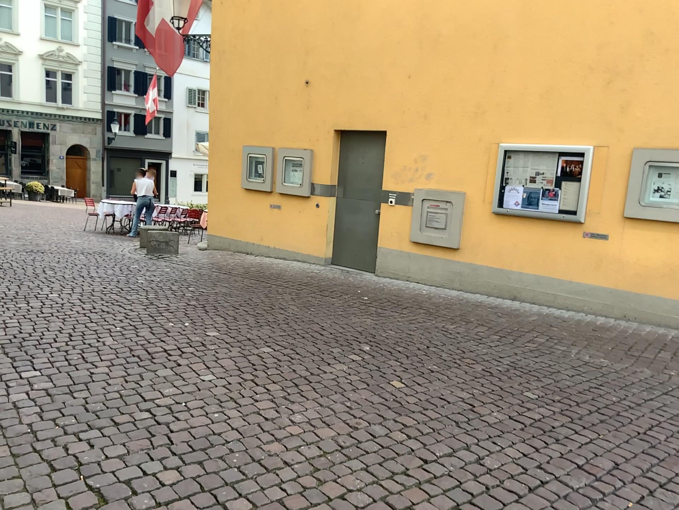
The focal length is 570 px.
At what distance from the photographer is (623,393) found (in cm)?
398

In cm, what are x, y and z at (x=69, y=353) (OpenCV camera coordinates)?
(-185, 68, 394)

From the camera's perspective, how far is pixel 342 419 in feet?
10.5

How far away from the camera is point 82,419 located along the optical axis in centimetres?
294

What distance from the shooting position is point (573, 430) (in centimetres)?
327

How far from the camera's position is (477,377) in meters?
4.12

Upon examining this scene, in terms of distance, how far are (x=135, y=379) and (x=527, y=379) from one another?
273 cm

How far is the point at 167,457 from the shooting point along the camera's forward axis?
2629 mm

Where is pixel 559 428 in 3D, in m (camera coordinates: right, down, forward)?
(1.32, 1.00, 3.30)

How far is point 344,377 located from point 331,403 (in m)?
0.49

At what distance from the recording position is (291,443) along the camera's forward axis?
288 cm

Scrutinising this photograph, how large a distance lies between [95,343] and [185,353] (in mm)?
710

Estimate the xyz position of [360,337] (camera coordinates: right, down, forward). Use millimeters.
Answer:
(234, 717, 4945)

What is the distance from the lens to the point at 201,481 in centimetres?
246

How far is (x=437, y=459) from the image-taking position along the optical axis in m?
2.81
